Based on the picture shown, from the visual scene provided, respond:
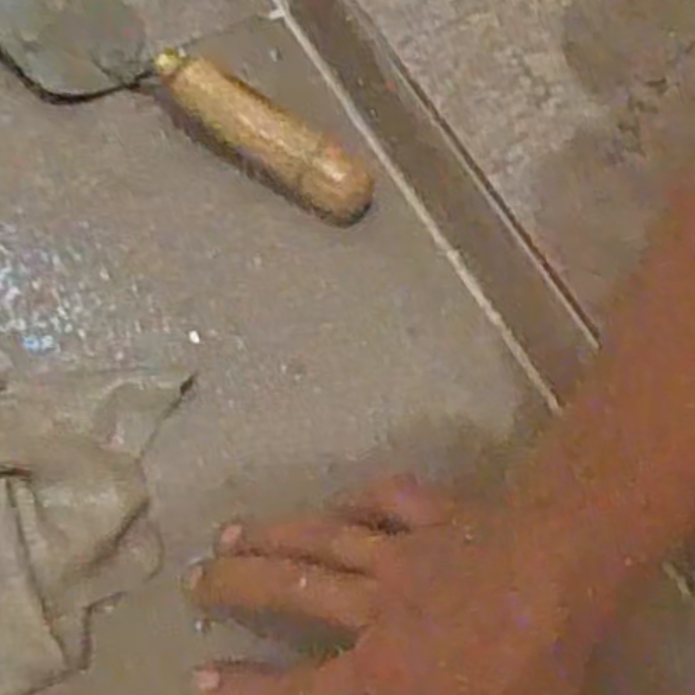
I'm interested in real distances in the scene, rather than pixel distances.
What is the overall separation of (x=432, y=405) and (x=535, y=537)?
0.10 m

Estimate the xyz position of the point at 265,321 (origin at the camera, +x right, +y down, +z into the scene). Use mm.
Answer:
(-41, -13, 577)

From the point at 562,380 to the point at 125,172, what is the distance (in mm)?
253

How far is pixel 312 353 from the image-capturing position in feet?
1.88

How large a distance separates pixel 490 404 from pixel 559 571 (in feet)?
0.35

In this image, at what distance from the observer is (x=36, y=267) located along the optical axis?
579 mm

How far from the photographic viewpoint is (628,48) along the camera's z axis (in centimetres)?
54.3

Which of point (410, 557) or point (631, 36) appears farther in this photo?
point (631, 36)

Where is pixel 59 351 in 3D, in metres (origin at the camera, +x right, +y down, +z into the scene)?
(-0.138, 0.002, 0.560)

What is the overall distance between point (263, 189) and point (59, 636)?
9.67 inches

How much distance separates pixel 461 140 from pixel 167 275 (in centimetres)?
16.7

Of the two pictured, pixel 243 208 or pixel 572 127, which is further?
pixel 243 208

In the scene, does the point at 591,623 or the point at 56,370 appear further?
the point at 56,370

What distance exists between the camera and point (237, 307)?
579 millimetres

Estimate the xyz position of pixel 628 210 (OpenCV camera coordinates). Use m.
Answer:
(0.126, -0.062, 0.503)

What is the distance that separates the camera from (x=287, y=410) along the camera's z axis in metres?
0.56

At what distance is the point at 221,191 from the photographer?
1.983ft

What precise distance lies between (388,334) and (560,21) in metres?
0.18

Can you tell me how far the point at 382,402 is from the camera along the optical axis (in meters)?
0.56

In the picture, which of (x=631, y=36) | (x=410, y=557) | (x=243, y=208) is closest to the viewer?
(x=410, y=557)

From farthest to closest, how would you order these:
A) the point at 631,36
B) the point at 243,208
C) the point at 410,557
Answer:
the point at 243,208
the point at 631,36
the point at 410,557

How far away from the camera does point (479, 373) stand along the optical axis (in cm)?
56.8

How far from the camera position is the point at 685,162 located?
513 millimetres
